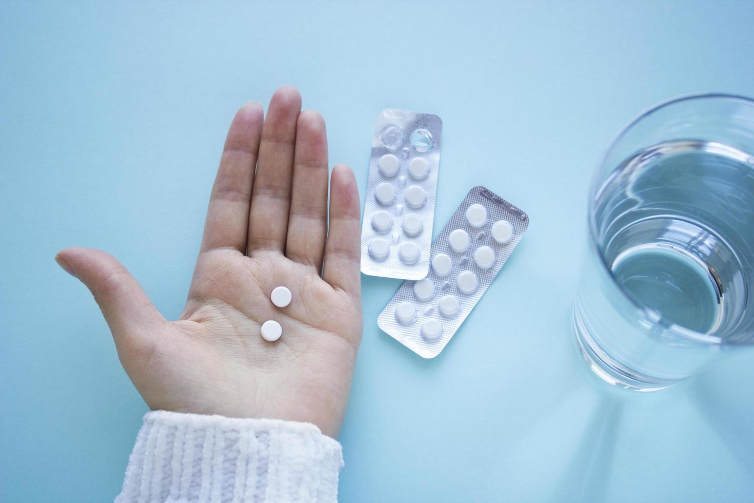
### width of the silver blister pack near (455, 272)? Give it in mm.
32 mm.

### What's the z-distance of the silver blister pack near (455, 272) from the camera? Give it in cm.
45 cm.

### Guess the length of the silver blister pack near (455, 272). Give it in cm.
9 cm.

